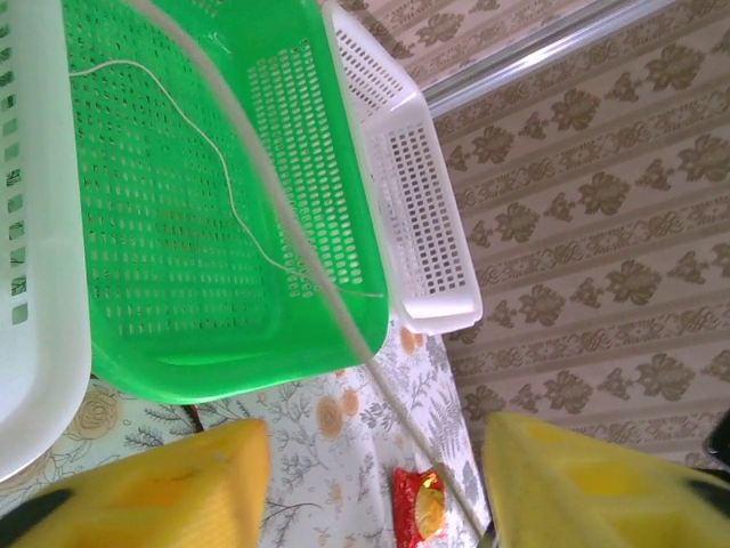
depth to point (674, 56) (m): 0.63
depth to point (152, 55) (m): 0.36
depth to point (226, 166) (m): 0.39
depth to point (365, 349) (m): 0.33
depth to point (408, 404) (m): 0.57
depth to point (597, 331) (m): 0.67
